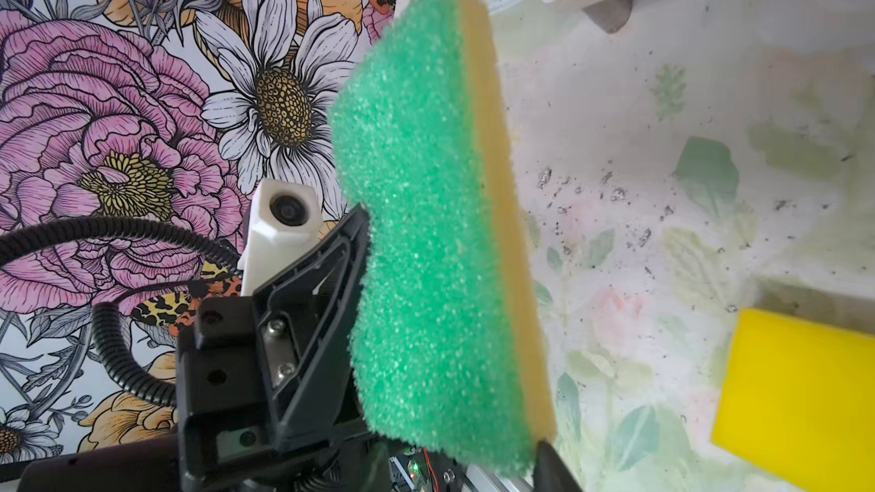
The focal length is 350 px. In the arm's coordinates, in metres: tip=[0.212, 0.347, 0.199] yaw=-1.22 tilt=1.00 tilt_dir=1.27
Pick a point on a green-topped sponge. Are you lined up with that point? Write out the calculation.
Green-topped sponge: at (447, 351)
Where the gripper would land if it went straight down: (705, 363)
Offset right in the picture ≈ -0.002 m
Offset up in the picture ≈ 0.026 m
Picture right, in the arm's axes = (cos(yaw), sin(yaw)) = (cos(-1.22), sin(-1.22)) = (0.344, -0.939)
Picture up, in the arm's axes = (-sin(yaw), cos(yaw)) = (0.939, 0.344)
Move = offset right × picture right + offset up × picture up = -0.002 × (0.344, -0.939) + 0.026 × (0.939, 0.344) = (0.024, 0.011) m
Goal = tip + move = (0.212, 0.347) + (0.024, 0.011) = (0.236, 0.358) m
Length of the move = √(0.024² + 0.011²) = 0.026 m
Lined up (within 0.02 m)? 0.026 ≥ 0.02, so no
